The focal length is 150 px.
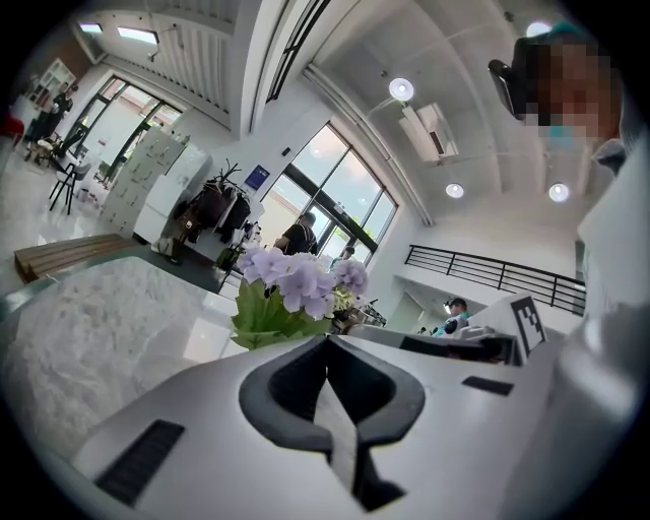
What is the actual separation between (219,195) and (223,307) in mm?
2011

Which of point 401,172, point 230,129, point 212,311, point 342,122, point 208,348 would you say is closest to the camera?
point 208,348

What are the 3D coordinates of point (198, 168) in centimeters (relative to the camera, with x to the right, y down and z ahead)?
(-202.0, -146.3, 182.5)

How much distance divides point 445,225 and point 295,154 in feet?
17.731

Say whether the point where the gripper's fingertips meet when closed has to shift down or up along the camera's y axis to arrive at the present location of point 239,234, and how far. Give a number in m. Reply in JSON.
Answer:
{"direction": "up", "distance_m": 0.496}

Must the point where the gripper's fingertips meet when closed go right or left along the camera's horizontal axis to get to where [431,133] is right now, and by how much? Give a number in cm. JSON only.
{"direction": "right", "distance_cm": 227.9}

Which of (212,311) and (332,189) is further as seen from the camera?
(332,189)

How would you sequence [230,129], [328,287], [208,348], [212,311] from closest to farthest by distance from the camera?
[328,287] < [208,348] < [212,311] < [230,129]

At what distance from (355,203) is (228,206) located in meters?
3.289

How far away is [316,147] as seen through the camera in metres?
3.354

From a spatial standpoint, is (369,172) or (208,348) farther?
(369,172)

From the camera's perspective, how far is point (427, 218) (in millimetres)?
5106

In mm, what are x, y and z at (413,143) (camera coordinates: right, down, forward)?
(2413, -3161, 3258)

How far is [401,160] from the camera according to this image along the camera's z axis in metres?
4.086

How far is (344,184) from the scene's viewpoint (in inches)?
155.19

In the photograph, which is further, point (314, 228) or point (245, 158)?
point (314, 228)

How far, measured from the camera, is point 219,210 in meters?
1.880

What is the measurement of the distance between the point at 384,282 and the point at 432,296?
1996 millimetres

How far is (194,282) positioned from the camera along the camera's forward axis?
1760 mm

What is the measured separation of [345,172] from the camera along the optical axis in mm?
3897

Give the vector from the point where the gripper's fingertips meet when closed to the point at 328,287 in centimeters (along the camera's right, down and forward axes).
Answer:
(-0.5, -2.5, 4.2)

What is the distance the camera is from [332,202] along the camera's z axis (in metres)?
3.824

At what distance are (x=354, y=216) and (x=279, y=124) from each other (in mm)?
3000

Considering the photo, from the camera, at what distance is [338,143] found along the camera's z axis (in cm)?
363.2

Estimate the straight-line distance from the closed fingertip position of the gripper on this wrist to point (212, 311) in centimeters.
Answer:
48.8

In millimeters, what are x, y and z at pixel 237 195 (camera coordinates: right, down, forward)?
(-1529, -1115, 2351)

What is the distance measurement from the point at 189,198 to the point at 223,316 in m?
2.747
